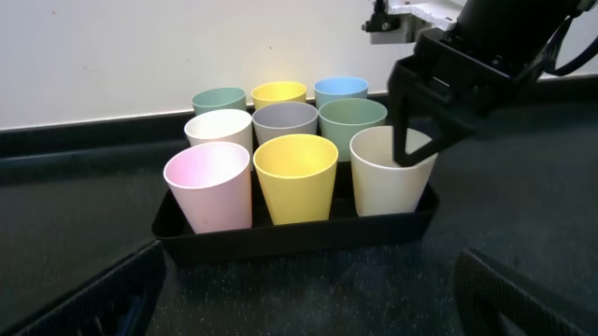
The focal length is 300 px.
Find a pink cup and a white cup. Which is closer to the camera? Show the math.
Pink cup: at (206, 171), depth: about 28.5 cm
White cup: at (389, 185), depth: about 25.3 cm
Comparison: 25.3 < 28.5
Closer: white cup
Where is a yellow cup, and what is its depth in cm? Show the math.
Pixel: (295, 159)
Edge pixels: (293, 134), (302, 221)
Apparent span = sqrt((302 - 293)^2 + (221 - 134)^2) = 87 px
Actual span: about 8.4 cm
Depth = focal length * actual span / apparent span = 300 * 8.4 / 87 = 29.0 cm
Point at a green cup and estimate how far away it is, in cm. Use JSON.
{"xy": [351, 115], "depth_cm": 37.9}
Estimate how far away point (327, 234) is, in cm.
27.1
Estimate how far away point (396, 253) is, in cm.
27.9
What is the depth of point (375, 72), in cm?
47.5
